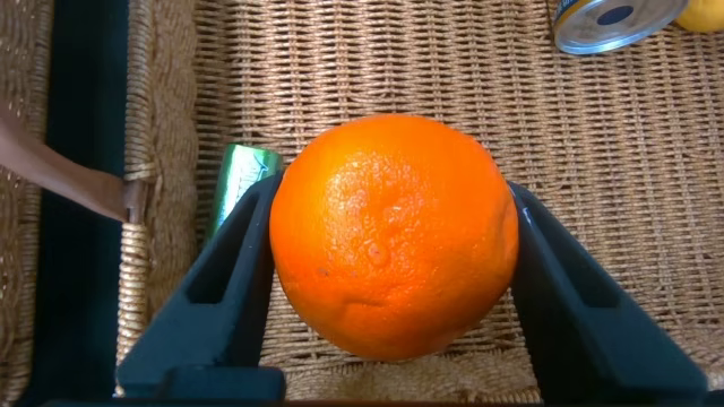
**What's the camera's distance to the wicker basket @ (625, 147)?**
Close to 9.6 inches.

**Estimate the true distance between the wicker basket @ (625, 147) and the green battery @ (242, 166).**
I'd say 9.7 inches.

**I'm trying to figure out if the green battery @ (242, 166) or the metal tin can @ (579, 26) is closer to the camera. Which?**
The green battery, it seems.

